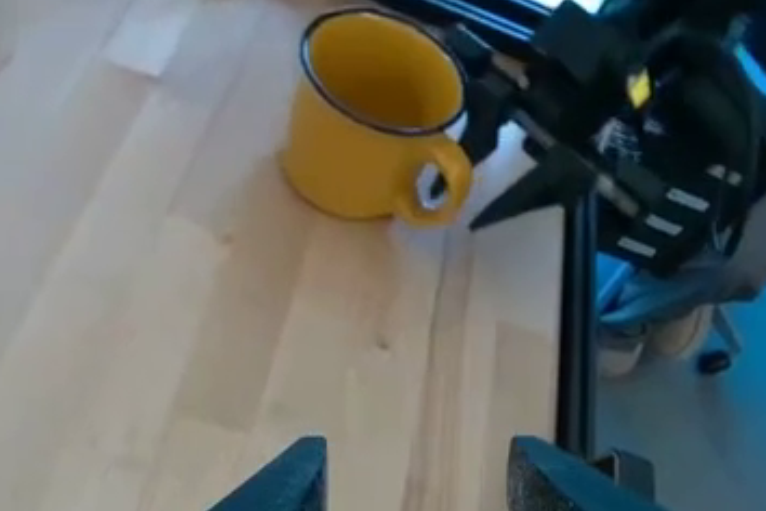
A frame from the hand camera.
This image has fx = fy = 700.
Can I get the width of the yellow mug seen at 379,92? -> 9.8 cm
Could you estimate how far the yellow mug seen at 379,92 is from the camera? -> 49.8 cm
